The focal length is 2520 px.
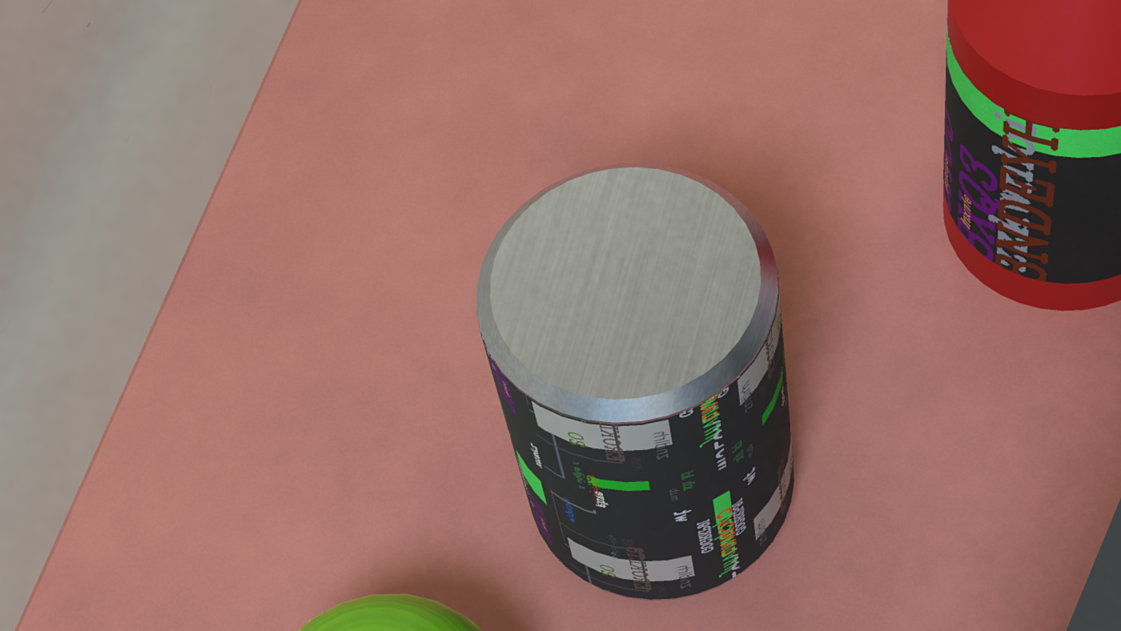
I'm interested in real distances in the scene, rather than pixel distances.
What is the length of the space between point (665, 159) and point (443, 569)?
0.148 meters

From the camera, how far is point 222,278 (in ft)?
2.482

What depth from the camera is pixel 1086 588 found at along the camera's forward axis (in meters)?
0.489

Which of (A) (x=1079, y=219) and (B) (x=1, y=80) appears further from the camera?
(B) (x=1, y=80)

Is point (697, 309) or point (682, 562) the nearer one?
point (697, 309)

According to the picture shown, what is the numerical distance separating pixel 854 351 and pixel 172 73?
267 millimetres

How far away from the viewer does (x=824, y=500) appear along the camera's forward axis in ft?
2.281

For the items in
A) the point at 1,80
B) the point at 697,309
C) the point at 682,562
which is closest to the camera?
the point at 697,309

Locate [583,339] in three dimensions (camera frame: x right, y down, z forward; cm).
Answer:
(0.5, 0.6, 60.3)

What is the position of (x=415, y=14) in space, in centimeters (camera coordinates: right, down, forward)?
(-4.6, -9.6, 79.9)

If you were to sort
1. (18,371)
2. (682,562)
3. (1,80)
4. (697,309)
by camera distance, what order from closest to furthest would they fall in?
1. (697,309)
2. (682,562)
3. (1,80)
4. (18,371)

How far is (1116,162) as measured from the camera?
0.654 meters

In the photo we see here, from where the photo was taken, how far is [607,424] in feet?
1.955

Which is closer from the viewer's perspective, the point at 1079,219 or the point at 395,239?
the point at 1079,219

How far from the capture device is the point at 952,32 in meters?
0.652

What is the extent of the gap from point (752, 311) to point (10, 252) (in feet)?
0.879

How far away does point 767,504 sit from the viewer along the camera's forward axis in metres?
0.665

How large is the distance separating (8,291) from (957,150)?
0.290 m

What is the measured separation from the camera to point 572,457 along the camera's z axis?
2.024ft

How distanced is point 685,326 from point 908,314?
140 mm

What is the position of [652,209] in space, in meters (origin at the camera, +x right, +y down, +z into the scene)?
(0.023, -0.026, 0.619)

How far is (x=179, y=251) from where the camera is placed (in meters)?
0.884

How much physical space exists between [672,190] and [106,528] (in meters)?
0.205
